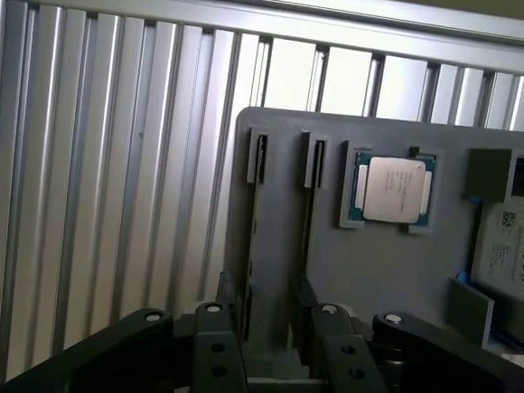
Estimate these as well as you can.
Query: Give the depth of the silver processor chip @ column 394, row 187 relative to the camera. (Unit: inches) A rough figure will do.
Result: 9 inches.
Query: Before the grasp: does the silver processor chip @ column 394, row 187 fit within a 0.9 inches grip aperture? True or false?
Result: False.
